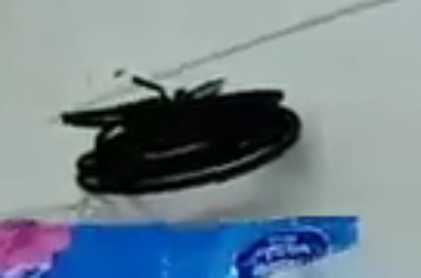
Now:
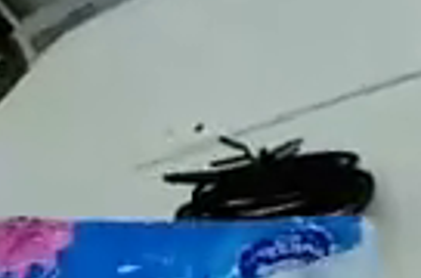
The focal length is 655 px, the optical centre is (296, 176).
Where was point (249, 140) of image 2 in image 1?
[167, 82]
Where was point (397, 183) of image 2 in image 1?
[326, 121]
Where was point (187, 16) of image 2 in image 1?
out of view
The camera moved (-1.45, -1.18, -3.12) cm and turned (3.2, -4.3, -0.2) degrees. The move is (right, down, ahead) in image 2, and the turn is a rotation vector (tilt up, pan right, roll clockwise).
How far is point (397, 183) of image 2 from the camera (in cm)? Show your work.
Same point in image 1: (326, 121)
Lens distortion: small
With the camera's turn undone = (326, 121) rotated by (-3.2, 4.3, 0.2) degrees = (375, 158)
Disparity in y = 158 − 183 = -25 px
Pixels from centre = 158 − 176 = -18 px
Depth = (focal length × move down − pixels from centre × move ahead) ÷ disparity = (655 × (-1.18) − (-18) × (-3.12)) ÷ (-25) = (-772.9 − 56.16) ÷ (-25) = -829.06 ÷ (-25) = 33.2 cm
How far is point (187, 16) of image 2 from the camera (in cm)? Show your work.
Same point in image 1: out of view, so can't triangulate
Depth by eye ≈ 80.8 cm
